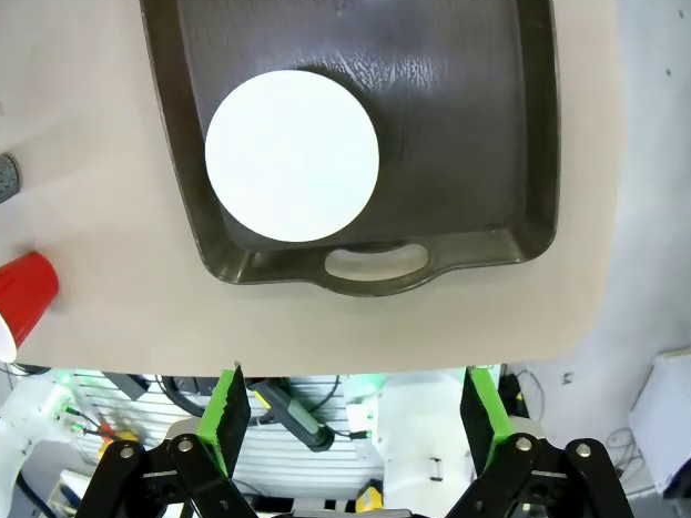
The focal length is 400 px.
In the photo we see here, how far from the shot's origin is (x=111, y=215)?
343 mm

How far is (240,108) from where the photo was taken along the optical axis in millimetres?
234

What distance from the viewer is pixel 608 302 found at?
1.368 meters

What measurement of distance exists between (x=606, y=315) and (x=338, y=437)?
4.288ft

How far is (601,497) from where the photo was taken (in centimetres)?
6.8

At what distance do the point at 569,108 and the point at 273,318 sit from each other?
323mm

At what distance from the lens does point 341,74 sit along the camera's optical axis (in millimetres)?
268

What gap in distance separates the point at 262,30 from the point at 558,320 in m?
0.364

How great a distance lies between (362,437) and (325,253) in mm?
402

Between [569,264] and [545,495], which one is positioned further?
[569,264]

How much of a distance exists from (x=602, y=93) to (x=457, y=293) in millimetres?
216

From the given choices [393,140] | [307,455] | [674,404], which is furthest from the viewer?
[674,404]

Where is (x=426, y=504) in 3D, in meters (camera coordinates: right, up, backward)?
(0.097, -0.292, -0.411)

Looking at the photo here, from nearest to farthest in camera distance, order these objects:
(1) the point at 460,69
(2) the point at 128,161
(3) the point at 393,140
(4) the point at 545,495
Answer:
(4) the point at 545,495
(1) the point at 460,69
(3) the point at 393,140
(2) the point at 128,161

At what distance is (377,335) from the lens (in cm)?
37.8

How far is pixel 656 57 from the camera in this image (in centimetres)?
90.2

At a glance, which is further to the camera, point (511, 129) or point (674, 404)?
point (674, 404)

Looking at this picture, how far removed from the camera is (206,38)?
260 mm

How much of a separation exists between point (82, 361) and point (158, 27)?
435mm

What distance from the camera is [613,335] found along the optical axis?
1.440 metres

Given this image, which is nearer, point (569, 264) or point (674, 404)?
point (569, 264)

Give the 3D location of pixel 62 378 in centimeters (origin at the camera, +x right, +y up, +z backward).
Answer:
(-60.6, -25.3, -68.2)

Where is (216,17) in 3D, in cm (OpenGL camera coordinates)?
(-9.6, 18.1, -25.2)
